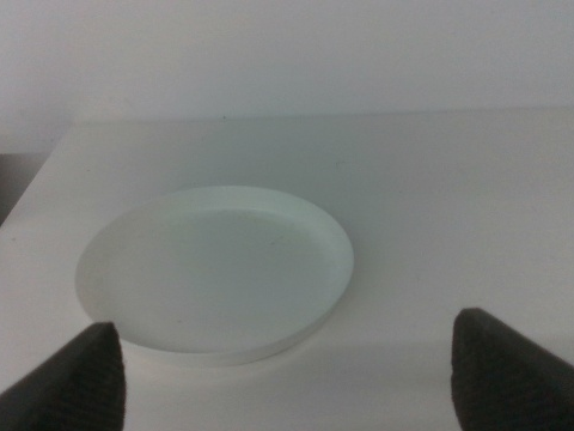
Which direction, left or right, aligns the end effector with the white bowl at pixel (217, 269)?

Left

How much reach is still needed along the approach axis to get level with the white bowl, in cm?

23.9 cm

